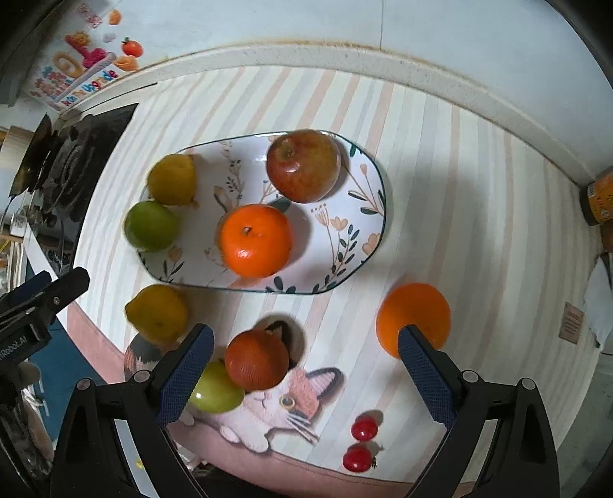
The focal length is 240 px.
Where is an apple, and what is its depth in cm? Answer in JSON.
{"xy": [303, 167], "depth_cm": 16.9}
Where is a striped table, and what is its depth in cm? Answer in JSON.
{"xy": [460, 172], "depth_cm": 20.8}
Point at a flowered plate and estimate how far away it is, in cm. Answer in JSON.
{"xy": [345, 230], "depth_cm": 21.0}
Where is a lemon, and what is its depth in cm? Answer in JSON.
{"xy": [172, 180], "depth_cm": 20.1}
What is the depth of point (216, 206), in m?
0.237
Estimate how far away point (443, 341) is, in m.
0.156
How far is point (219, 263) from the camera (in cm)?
22.4
